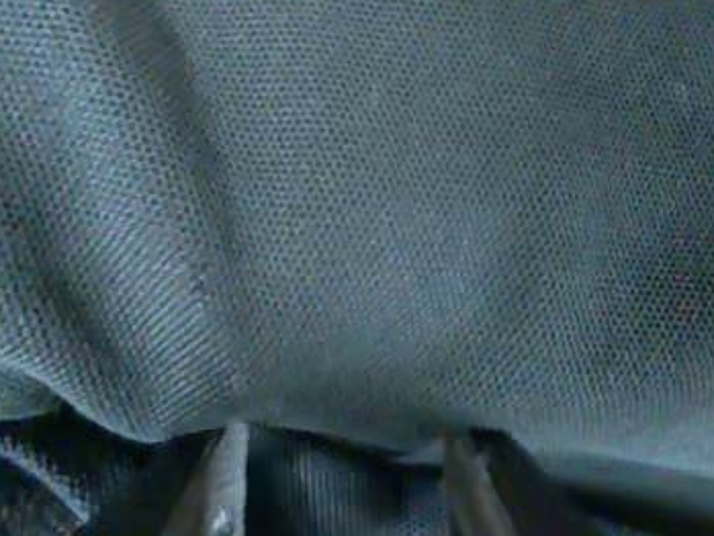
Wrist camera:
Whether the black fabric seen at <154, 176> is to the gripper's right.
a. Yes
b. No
b
